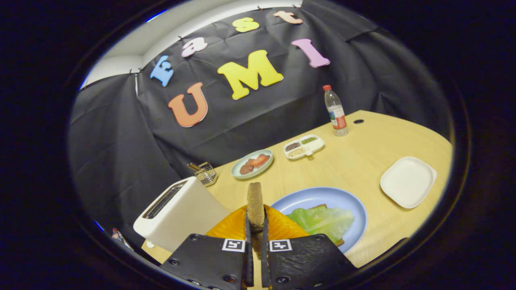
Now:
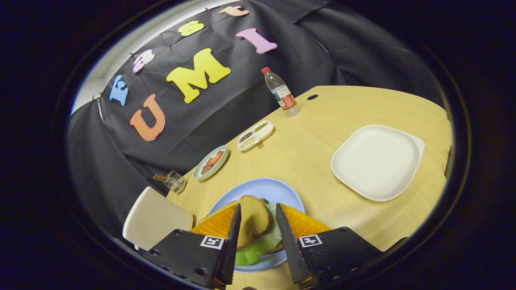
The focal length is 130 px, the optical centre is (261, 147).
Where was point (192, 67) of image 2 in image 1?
[245, 66]
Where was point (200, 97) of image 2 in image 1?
[248, 96]
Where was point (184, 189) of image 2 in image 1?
[214, 183]
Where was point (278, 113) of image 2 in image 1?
[325, 130]
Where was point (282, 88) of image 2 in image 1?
[339, 108]
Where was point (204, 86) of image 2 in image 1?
[255, 87]
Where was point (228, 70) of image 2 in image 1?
[281, 76]
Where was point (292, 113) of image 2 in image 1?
[340, 133]
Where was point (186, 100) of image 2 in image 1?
[234, 97]
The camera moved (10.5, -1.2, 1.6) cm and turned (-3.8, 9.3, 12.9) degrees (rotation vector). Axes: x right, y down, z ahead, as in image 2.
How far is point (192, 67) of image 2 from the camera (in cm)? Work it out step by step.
Same point in image 1: (245, 66)
Lens distortion: too large to triangulate
Depth ≈ 58.2 cm
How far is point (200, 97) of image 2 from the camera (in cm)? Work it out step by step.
Same point in image 1: (248, 96)
Lens distortion: too large to triangulate
Depth ≈ 68.2 cm
